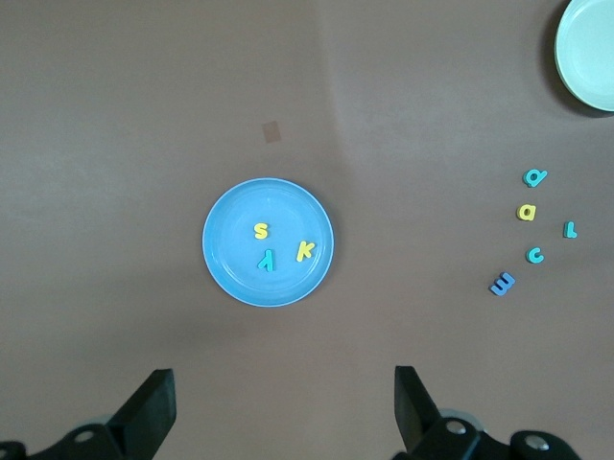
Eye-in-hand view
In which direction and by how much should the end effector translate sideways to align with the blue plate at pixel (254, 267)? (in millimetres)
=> It's 77 mm to the left.
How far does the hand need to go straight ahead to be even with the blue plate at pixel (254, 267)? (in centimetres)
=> Close to 42.0 cm.
